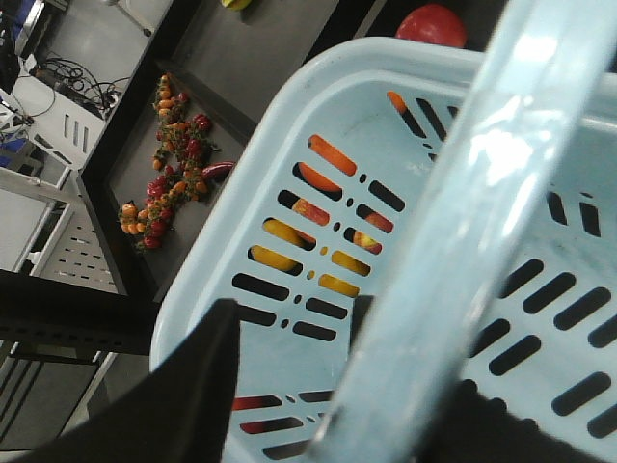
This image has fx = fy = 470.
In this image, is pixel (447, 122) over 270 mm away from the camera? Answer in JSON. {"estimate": false}
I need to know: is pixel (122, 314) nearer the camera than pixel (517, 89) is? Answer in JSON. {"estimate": false}
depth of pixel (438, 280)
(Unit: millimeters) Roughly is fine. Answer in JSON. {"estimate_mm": 73}
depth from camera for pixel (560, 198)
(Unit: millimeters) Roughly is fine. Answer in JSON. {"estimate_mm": 234}
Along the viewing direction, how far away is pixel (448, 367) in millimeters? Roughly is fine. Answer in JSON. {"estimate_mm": 72}
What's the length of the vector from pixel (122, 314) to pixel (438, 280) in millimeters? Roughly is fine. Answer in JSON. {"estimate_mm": 805}
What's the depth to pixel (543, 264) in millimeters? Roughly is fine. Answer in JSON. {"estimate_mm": 283}
